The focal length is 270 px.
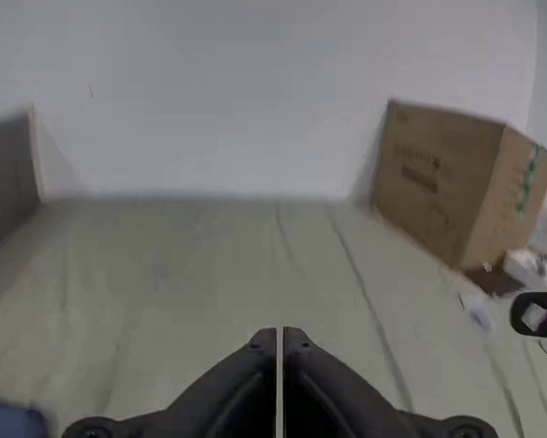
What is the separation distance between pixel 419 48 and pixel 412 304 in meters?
1.144

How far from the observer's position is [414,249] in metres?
0.849

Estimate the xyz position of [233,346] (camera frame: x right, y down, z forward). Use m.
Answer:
(-0.072, 0.224, 0.432)

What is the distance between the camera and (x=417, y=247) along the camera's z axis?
87.6 centimetres

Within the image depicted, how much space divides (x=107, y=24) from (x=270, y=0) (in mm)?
613

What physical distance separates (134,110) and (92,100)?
179 millimetres

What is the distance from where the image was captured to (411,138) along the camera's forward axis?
3.118 ft

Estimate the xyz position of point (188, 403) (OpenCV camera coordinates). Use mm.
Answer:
(-24, 51, 60)

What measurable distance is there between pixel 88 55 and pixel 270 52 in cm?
69.8

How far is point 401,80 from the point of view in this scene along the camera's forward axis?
1024 millimetres

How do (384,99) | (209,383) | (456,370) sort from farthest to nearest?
(384,99), (456,370), (209,383)

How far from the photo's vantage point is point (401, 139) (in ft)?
3.309

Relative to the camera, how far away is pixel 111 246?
653mm

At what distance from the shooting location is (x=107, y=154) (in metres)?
0.898

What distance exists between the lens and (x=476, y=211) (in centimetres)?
66.4

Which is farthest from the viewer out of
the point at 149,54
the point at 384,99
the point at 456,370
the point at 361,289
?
the point at 384,99

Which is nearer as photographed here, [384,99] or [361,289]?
[361,289]

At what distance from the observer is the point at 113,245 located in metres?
0.659

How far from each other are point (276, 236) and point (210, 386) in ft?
2.486

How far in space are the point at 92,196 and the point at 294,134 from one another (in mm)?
886

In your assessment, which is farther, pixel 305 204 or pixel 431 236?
pixel 305 204

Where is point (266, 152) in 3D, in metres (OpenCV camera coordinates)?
(-0.031, -0.266, 1.050)

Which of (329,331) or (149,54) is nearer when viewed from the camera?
(329,331)
